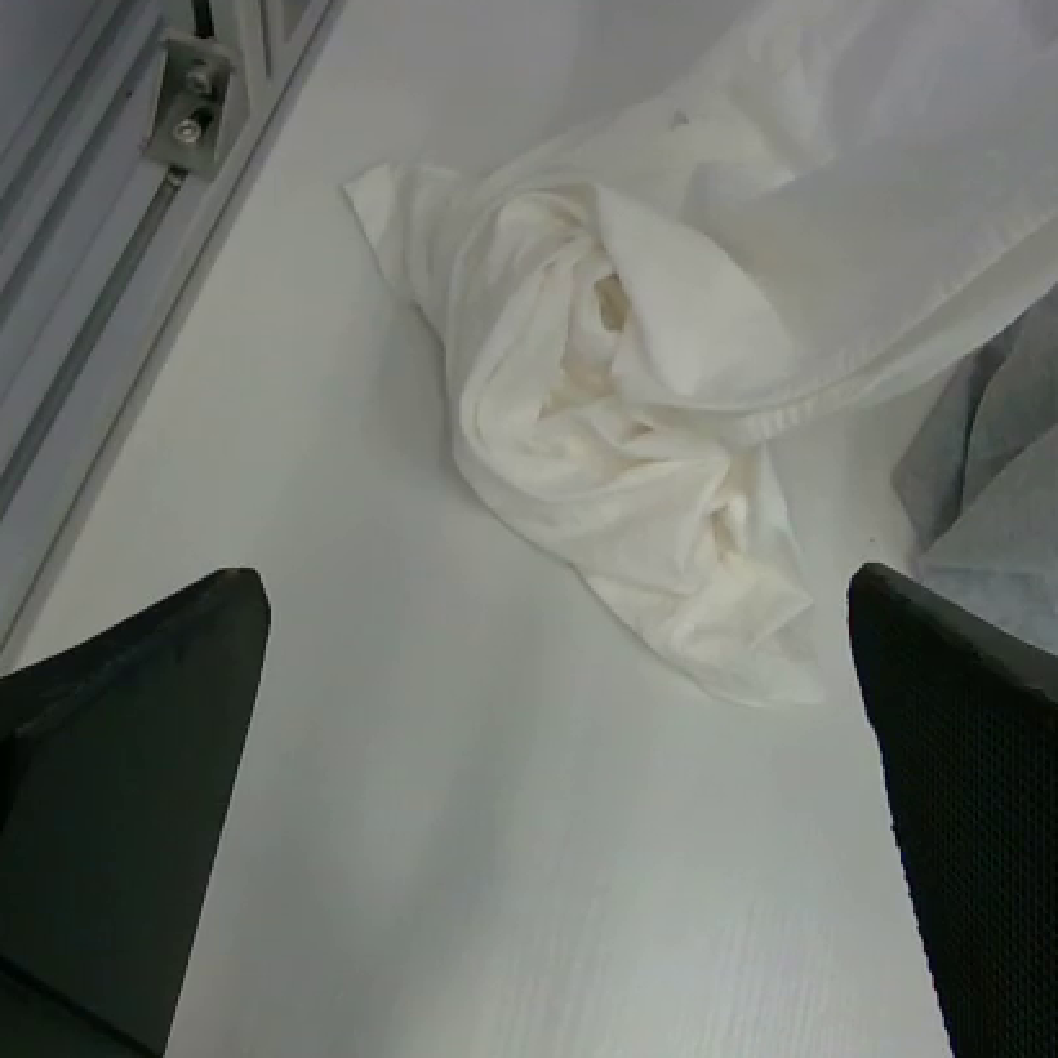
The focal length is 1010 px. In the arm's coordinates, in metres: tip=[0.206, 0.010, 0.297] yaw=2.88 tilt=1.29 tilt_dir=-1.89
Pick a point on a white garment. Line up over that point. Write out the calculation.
White garment: pixel (754, 254)
Spot straight below the gripper: (411, 791)
Offset right in the picture ≈ 0.109 m
Offset up in the picture ≈ 0.184 m
Picture right, in the arm's axes = (cos(yaw), sin(yaw)) = (cos(2.88), sin(2.88)) = (-0.966, 0.259)
Picture up, in the arm's axes = (-sin(yaw), cos(yaw)) = (-0.259, -0.966)
Move = offset right × picture right + offset up × picture up = 0.109 × (-0.966, 0.259) + 0.184 × (-0.259, -0.966) = (-0.153, -0.150) m
Goal = tip + move = (0.206, 0.010) + (-0.153, -0.150) = (0.053, -0.140) m
Length of the move = √((-0.153)² + (-0.150)²) = 0.214 m
Already lined up (within 0.02 m)? 0.214 ≥ 0.02, so no
